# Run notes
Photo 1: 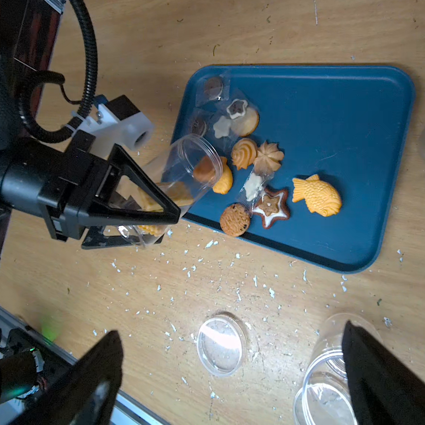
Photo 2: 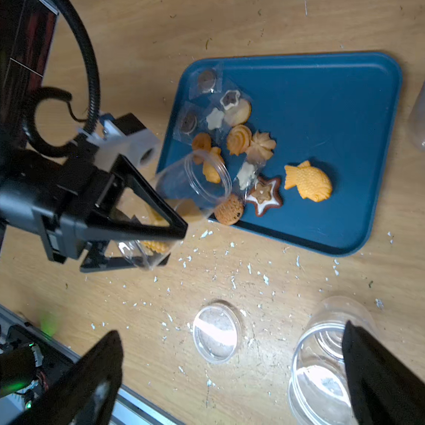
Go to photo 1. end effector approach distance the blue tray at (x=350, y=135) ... 23 centimeters.
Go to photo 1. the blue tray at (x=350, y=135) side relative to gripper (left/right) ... Right.
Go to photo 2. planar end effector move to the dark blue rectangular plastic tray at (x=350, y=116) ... 14 centimeters to the right, then 4 centimeters up.
